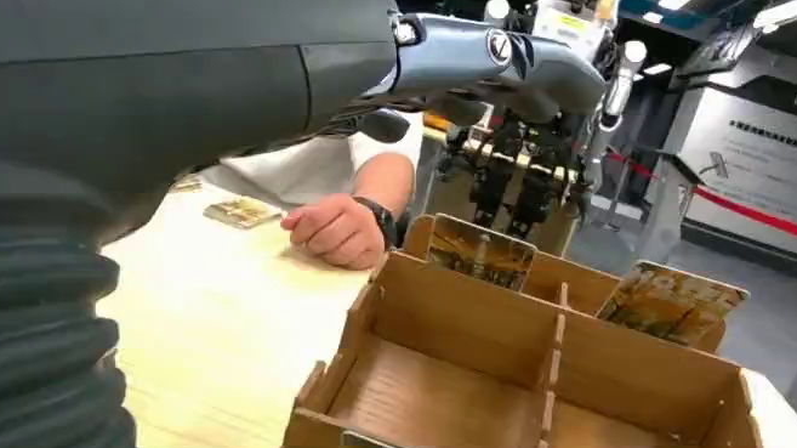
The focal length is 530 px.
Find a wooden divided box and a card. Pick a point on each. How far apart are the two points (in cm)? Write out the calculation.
Wooden divided box: pixel (591, 414), depth ≈ 29.9 cm
Card: pixel (480, 253), depth ≈ 27.7 cm
Gap across the image ≈ 11.2 cm
Depth gap = 29.9 - 27.7 = 2.2 cm
Distance = √(gap across the image² + depth gap²) = √(11.2² + 2.2²) = 11.4 cm
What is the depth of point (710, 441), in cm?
28.2
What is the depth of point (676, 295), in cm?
25.4
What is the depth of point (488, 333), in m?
0.29
